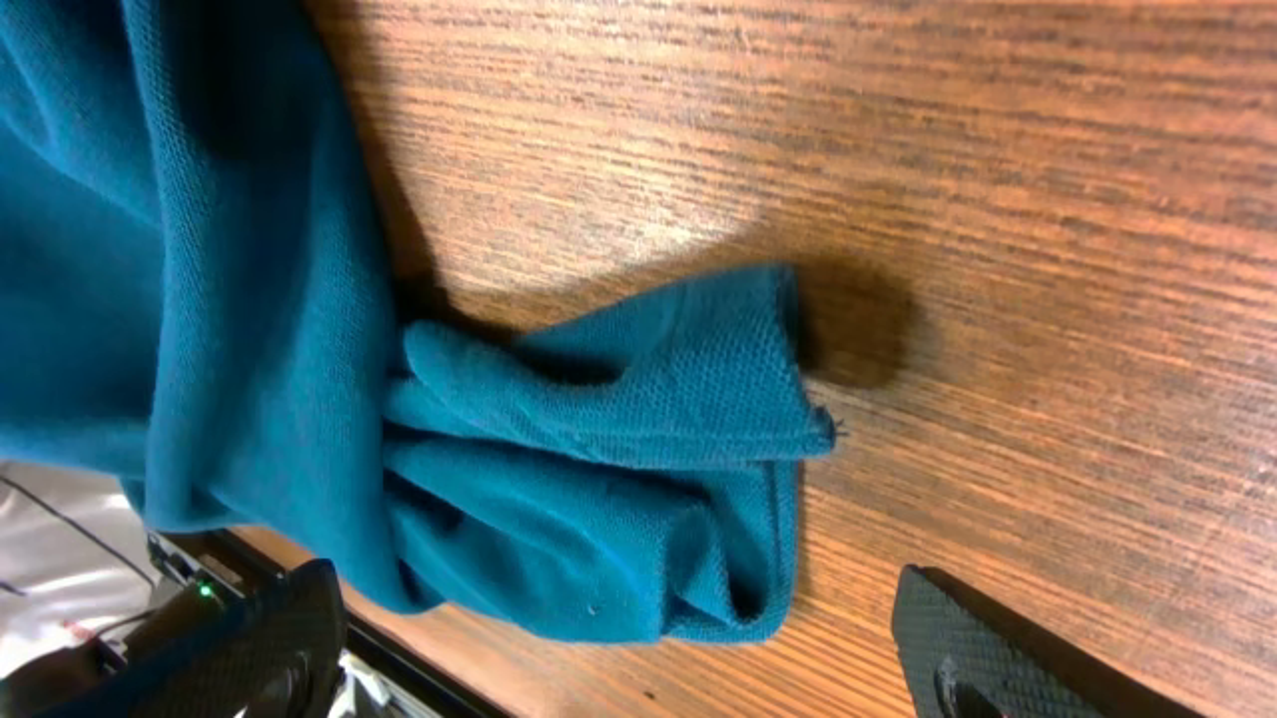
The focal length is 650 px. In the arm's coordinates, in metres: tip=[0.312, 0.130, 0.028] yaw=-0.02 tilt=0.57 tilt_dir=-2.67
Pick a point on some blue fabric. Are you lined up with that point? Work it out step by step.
Blue fabric: at (543, 479)
Where the gripper would land: (701, 481)
Gap right in the image ≈ -0.038 m
Gap up in the image ≈ -0.026 m
Image right, in the arm's axes = (cos(yaw), sin(yaw)) = (cos(-0.02), sin(-0.02)) = (1.000, -0.020)
Image up, in the arm's axes = (-sin(yaw), cos(yaw)) = (0.020, 1.000)
Move = gap right * image right + gap up * image up = -0.038 * (1.000, -0.020) + (-0.026) * (0.020, 1.000) = (-0.039, -0.025) m
New position = tip + move = (0.312, 0.130) + (-0.039, -0.025) = (0.273, 0.105) m
Distance to move = sqrt((-0.039)^2 + (-0.025)^2) = 0.046 m
Lined up (within 0.02 m)? 0.046 >= 0.02, so no
